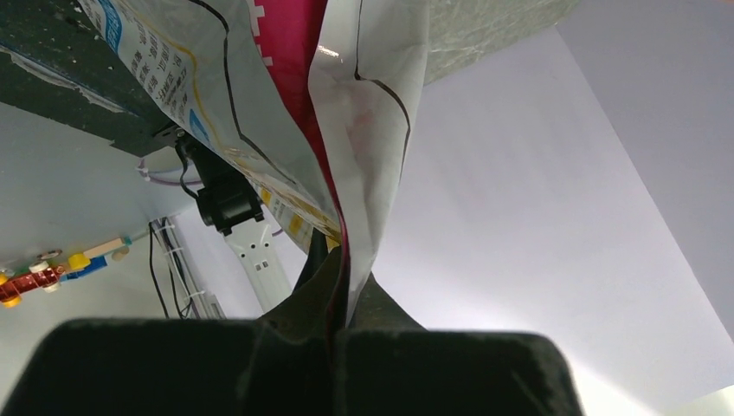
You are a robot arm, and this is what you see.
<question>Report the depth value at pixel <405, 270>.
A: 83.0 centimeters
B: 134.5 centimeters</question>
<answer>A</answer>
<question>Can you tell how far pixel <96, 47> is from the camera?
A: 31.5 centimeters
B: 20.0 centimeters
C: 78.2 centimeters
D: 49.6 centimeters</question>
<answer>A</answer>
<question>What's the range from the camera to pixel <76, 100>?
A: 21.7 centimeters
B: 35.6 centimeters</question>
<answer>B</answer>
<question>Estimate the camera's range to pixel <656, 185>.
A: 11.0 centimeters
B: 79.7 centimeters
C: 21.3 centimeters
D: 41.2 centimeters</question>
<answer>B</answer>
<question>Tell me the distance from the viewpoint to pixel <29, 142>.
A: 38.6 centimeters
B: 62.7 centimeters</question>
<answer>A</answer>
